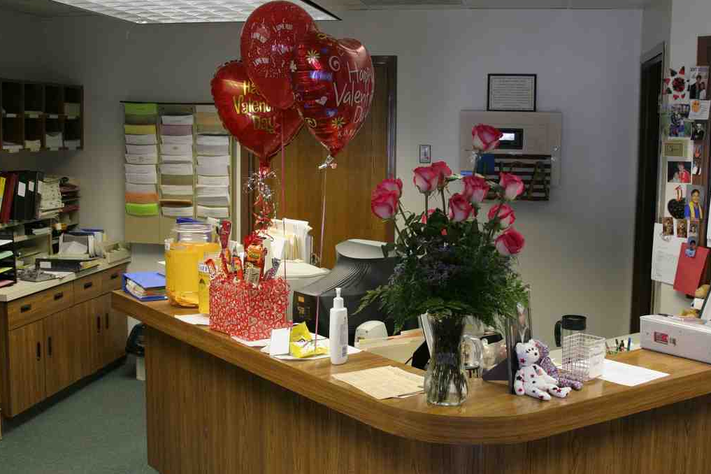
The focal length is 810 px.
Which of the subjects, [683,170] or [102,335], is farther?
[102,335]

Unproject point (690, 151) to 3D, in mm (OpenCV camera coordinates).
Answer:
(1748, -447, 4242)

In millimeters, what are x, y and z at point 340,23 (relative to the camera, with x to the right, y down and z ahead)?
(-104, -1512, 5760)

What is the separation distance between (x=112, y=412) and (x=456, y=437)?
11.2 feet

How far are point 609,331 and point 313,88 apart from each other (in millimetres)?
3706

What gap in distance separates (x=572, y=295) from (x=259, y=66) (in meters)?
3.46

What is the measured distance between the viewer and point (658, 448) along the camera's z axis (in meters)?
2.72

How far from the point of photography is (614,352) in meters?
3.37

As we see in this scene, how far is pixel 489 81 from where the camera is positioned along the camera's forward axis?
18.4ft

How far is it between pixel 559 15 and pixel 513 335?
372cm

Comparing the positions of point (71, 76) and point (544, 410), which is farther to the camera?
point (71, 76)

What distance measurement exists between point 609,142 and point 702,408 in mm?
3028

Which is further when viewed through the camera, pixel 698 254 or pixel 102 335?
pixel 102 335

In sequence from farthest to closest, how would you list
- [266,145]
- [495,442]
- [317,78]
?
[266,145], [317,78], [495,442]

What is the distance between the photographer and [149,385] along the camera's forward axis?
12.8 feet

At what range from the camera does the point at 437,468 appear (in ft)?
7.79

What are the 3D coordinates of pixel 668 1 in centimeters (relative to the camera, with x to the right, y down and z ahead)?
(172, -129, 446)

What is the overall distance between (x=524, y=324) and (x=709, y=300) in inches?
34.5

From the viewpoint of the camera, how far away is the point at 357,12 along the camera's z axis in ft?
18.7

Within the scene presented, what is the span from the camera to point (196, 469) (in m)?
3.55

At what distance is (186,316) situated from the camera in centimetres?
345

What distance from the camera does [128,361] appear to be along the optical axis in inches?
241

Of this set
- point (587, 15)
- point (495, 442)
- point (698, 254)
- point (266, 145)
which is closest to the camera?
point (495, 442)
